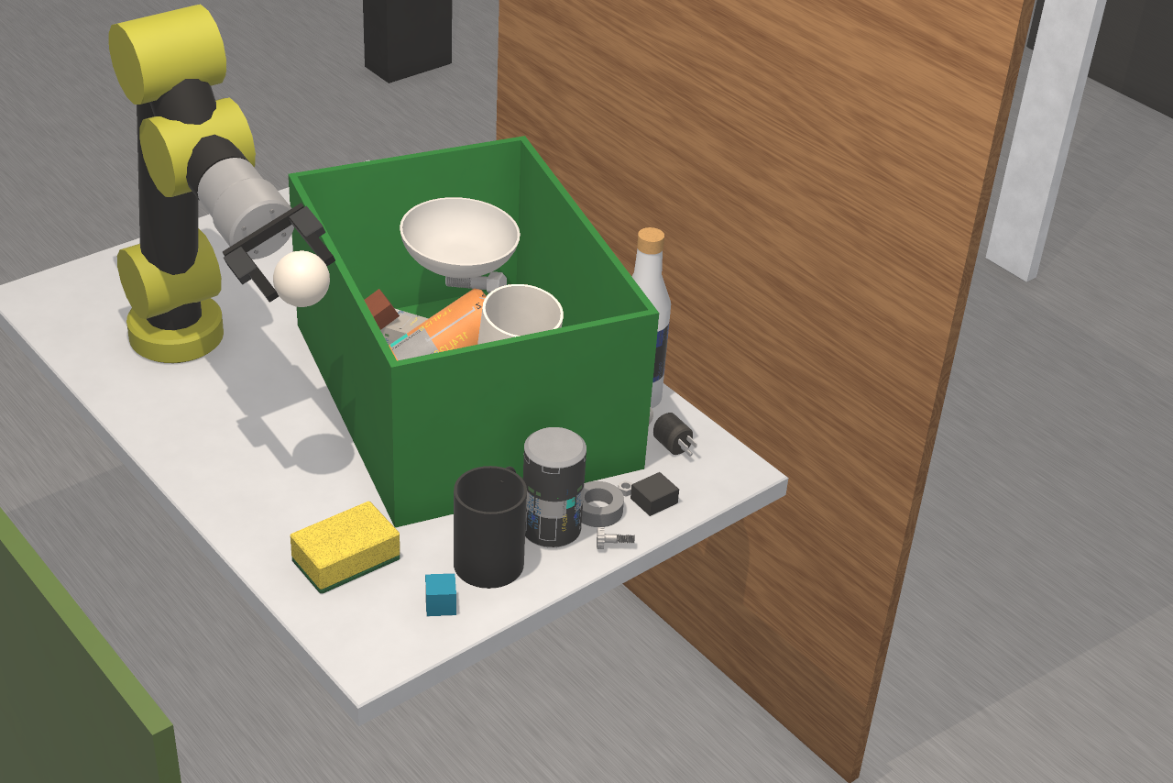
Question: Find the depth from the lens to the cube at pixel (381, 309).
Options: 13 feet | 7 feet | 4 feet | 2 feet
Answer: 7 feet

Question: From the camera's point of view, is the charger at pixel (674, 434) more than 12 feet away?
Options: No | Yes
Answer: No

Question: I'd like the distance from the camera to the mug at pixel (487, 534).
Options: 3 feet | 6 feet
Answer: 6 feet

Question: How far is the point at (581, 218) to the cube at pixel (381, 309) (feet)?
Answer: 1 foot.

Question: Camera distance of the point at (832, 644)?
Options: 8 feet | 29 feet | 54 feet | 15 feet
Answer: 8 feet

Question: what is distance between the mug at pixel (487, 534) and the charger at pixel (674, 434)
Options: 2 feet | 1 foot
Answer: 1 foot

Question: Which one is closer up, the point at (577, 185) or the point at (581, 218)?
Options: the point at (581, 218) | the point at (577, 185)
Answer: the point at (581, 218)

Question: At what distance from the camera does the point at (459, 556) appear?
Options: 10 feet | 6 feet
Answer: 6 feet

